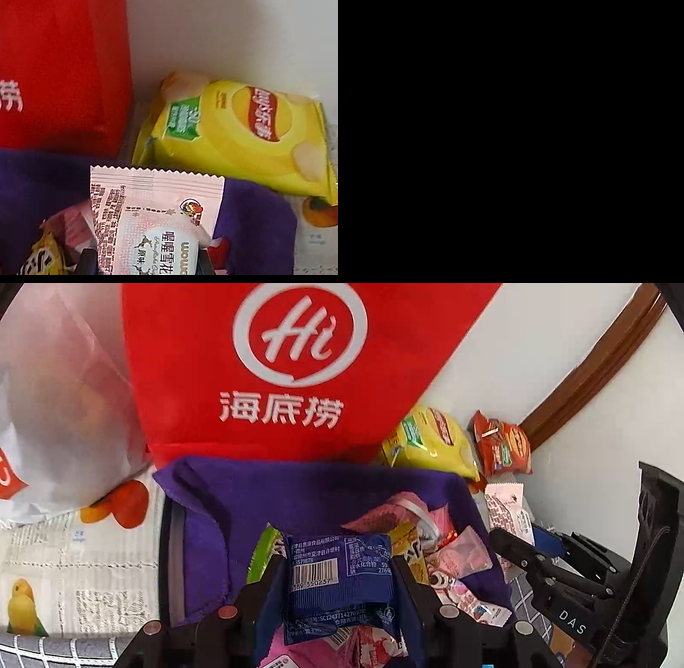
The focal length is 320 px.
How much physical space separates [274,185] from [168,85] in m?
0.137

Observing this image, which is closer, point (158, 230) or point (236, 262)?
point (158, 230)

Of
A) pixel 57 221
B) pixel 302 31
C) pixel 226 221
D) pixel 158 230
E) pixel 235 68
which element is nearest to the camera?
pixel 158 230

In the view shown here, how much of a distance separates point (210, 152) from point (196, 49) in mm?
114

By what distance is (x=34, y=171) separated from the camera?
25.6cm

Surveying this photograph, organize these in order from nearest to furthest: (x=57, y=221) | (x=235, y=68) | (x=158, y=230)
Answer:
(x=158, y=230) → (x=57, y=221) → (x=235, y=68)

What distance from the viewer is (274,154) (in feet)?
0.862

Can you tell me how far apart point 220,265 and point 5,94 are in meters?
0.206

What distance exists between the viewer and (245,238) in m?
0.221

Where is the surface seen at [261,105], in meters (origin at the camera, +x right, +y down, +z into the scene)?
(0.086, -0.031, 0.289)

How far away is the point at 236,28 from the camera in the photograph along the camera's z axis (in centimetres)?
29.1

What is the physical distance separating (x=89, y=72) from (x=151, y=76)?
0.446 ft

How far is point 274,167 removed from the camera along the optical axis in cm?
25.8

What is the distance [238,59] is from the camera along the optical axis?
0.315m

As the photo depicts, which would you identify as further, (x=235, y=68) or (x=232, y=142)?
(x=235, y=68)

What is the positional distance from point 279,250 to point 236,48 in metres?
0.194

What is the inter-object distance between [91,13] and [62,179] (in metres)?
0.142

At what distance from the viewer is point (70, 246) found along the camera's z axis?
0.585 feet

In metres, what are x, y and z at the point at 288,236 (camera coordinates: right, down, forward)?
(0.092, 0.072, 0.221)

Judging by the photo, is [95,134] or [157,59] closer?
[95,134]

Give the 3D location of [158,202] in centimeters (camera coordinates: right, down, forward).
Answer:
(-0.4, 2.5, 12.0)

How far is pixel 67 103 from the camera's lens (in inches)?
8.76

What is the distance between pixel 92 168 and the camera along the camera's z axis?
12.7 cm
